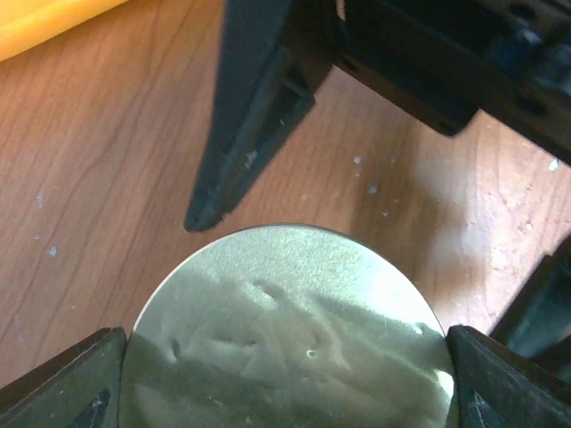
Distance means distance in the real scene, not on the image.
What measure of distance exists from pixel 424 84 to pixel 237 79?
0.063 m

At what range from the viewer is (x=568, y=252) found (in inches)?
4.67

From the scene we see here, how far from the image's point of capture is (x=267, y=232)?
0.092 meters

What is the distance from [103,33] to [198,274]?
156 mm

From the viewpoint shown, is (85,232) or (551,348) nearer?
(551,348)

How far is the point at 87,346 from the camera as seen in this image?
3.15 inches

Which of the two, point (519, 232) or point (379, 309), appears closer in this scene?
point (379, 309)

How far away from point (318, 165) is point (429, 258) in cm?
6.5

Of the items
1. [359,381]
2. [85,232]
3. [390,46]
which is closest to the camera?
[359,381]

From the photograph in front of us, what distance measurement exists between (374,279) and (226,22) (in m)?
0.072

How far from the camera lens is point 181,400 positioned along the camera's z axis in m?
0.088

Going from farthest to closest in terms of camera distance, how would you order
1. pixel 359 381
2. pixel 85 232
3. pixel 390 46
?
1. pixel 85 232
2. pixel 390 46
3. pixel 359 381

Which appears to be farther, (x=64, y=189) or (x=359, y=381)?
(x=64, y=189)

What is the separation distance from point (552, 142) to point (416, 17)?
1.87 inches

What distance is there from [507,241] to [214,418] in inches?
5.74

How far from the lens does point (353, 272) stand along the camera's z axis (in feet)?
0.297

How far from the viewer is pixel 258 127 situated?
10.4 cm

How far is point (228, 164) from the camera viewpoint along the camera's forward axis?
0.102 metres

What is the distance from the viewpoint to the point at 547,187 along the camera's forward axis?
17.2 centimetres

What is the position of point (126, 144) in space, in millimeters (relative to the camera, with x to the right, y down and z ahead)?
(-74, -32, 171)

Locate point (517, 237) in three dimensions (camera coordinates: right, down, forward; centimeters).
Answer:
(10.5, 1.1, 16.7)

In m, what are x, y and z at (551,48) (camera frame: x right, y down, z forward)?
(0.055, -0.034, 0.076)

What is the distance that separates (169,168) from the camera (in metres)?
0.170
